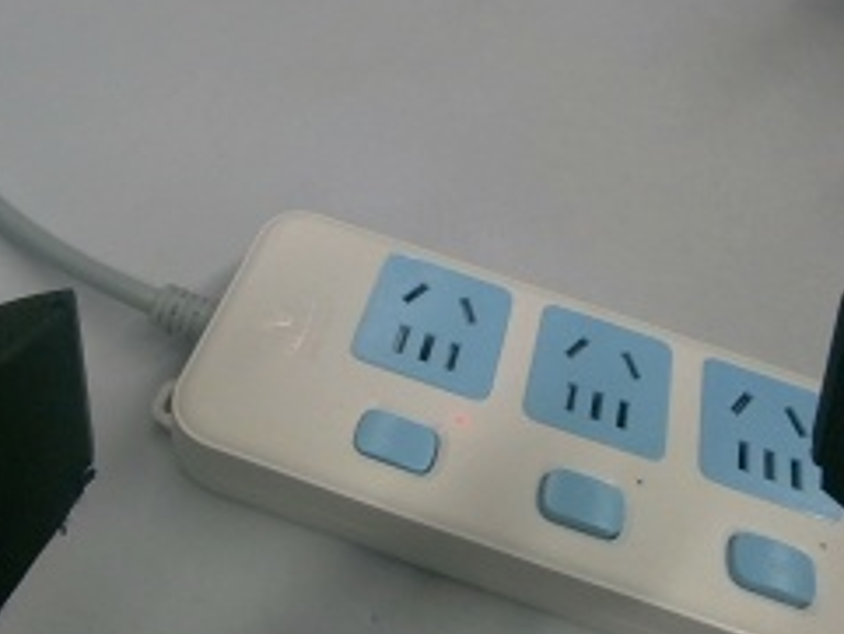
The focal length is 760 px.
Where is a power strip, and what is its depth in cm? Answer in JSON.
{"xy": [471, 422], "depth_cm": 17.3}
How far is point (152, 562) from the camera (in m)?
0.174
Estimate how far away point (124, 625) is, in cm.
16.5
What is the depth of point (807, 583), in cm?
15.9
